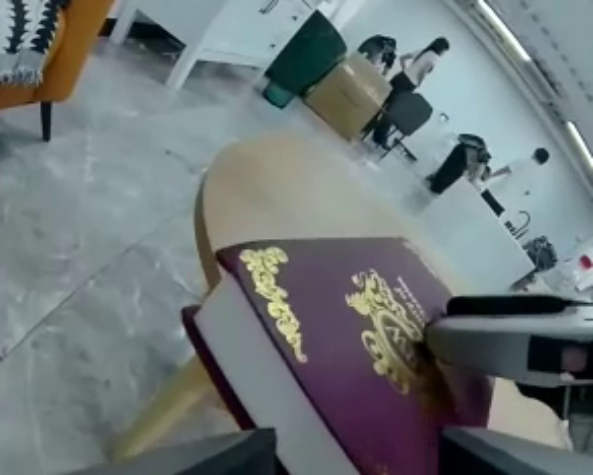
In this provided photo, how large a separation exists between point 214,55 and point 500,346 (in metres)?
1.68

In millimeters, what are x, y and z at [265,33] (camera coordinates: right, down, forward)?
(-213, -1162, 1645)

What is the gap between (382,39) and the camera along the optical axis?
423.4cm

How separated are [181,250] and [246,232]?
618mm

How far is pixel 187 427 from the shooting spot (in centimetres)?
49.1

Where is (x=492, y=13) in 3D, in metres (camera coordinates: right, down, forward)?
(2.718, -3.539, 3.571)

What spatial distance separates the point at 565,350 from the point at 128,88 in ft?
4.76

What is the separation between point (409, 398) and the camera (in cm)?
12.3

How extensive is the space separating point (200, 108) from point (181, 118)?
20.2 cm

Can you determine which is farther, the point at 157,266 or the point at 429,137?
the point at 429,137

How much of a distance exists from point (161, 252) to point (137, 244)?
6.0cm

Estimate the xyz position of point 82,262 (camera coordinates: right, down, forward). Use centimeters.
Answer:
(-43.9, 3.9, 58.5)

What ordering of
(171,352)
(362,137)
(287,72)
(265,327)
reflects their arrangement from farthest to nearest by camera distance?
(362,137) > (287,72) > (171,352) > (265,327)

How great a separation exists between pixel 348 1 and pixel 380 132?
1.91 meters

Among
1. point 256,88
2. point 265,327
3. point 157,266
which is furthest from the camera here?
point 256,88

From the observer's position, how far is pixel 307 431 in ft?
0.31

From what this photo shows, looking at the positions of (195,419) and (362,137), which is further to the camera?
(362,137)

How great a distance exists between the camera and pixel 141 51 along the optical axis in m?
1.43

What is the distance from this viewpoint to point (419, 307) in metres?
0.20

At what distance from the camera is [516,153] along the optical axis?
15.203 feet

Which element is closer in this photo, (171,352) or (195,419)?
(195,419)

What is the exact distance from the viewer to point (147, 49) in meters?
1.49

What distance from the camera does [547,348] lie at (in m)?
0.11
